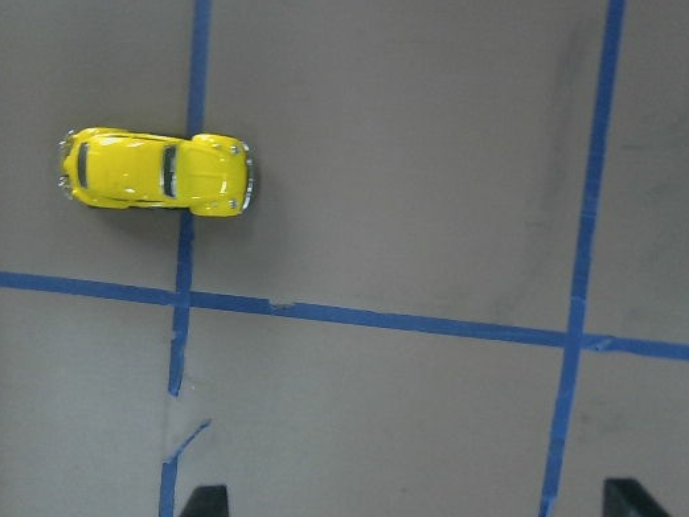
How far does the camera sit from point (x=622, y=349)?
~15 inches.
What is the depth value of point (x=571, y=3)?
~14 inches.
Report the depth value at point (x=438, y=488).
~16 inches.
